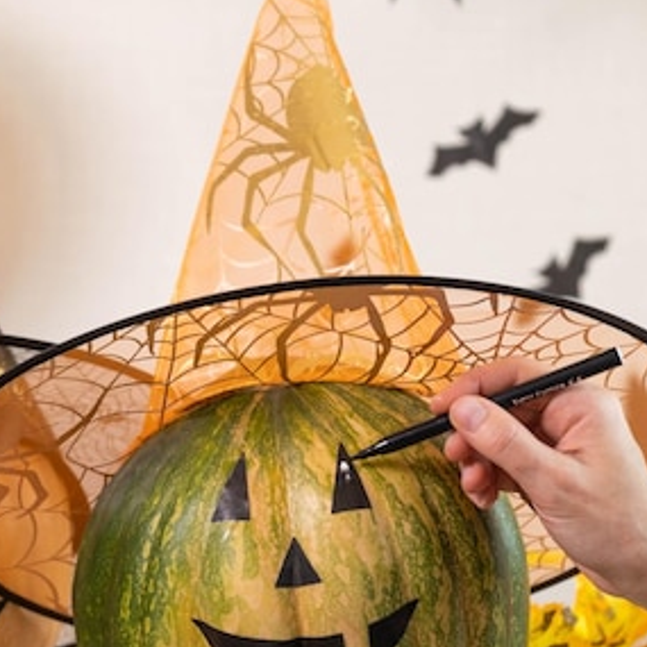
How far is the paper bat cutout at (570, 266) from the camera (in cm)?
306.2
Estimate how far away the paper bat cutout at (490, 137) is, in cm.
306.2
